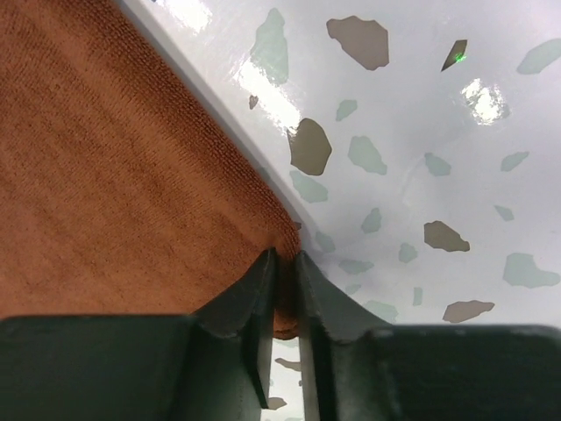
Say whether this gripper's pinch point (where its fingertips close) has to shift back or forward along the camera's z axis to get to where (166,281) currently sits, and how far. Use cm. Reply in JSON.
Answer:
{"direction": "forward", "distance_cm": 2.1}

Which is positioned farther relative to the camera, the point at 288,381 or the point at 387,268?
the point at 288,381

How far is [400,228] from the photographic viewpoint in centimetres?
13.2

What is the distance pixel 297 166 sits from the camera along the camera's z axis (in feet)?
0.419

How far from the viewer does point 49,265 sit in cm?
18.2

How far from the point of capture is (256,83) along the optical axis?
0.115m

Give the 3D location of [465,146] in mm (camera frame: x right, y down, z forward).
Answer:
(58, -22, 111)

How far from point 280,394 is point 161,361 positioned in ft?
0.674

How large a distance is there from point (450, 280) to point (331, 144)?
75 millimetres

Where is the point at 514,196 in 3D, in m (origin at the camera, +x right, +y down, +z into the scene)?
(0.077, -0.007, 0.116)

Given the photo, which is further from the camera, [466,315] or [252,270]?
[466,315]

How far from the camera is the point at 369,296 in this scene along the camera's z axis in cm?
15.4

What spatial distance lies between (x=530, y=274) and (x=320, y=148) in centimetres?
9.4

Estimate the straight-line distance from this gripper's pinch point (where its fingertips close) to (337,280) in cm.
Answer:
2.6

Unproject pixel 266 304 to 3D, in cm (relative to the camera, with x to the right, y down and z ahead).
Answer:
(-0.6, 2.7, 10.3)

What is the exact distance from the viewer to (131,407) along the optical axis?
0.029m

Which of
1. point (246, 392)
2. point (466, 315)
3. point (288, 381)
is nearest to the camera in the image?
point (246, 392)

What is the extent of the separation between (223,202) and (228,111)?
3.6cm

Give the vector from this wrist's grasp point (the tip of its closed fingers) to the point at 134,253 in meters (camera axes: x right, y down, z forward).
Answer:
(-0.072, 0.000, 0.016)

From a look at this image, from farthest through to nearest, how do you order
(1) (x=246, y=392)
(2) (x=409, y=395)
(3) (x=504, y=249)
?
(3) (x=504, y=249)
(1) (x=246, y=392)
(2) (x=409, y=395)

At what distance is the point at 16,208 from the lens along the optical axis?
0.164m

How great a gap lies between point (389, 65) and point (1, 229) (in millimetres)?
197

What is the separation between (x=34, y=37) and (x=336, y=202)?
121mm

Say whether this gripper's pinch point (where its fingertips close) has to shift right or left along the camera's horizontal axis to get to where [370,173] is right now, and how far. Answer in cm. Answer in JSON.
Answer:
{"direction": "right", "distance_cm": 3.1}

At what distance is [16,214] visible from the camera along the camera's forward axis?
166mm

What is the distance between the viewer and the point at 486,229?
12.5 centimetres

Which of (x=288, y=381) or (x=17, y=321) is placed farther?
(x=288, y=381)
